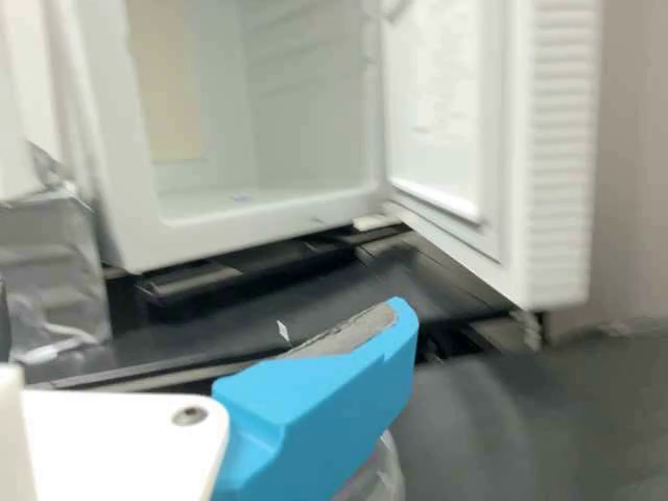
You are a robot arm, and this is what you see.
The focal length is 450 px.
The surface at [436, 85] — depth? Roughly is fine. About 34 cm
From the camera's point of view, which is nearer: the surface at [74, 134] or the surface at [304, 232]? The surface at [74, 134]
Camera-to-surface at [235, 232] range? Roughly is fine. About 43 cm
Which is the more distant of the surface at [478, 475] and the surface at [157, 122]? The surface at [157, 122]
